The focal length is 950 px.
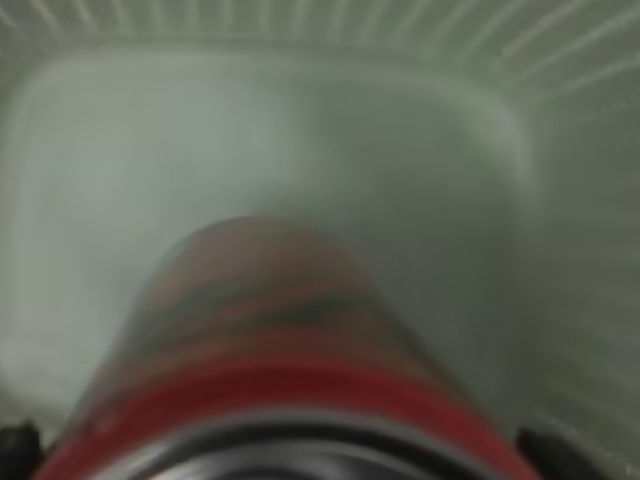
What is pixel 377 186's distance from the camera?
1.013ft

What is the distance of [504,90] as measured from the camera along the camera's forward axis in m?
0.304

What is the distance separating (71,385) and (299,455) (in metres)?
0.240

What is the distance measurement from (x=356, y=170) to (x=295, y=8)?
58 millimetres

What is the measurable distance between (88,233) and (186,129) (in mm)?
47

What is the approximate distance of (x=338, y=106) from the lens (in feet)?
1.008

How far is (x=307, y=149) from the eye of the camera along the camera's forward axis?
0.308m

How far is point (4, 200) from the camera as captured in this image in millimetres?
304

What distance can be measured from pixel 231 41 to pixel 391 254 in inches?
3.33

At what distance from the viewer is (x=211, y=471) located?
3.18 inches

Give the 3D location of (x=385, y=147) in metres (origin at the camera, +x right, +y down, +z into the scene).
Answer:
(0.021, -0.030, 0.309)

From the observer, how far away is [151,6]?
0.277m

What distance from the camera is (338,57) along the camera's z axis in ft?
0.999

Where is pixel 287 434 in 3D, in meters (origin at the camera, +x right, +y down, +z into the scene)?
(-0.003, 0.016, 0.081)

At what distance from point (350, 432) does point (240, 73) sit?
0.778ft

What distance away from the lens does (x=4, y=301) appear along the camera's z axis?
30.5 centimetres

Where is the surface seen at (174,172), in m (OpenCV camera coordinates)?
(-0.047, -0.022, 0.308)
